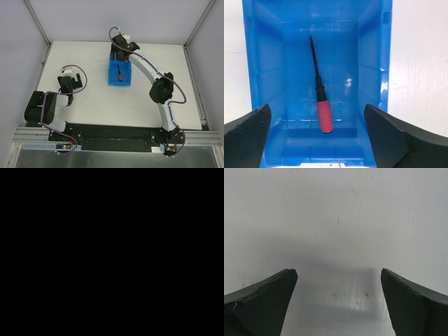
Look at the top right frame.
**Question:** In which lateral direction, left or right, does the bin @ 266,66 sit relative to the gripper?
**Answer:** left

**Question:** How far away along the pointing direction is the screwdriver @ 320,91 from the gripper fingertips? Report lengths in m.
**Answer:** 0.090

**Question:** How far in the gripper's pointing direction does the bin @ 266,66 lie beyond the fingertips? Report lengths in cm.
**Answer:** 7.0

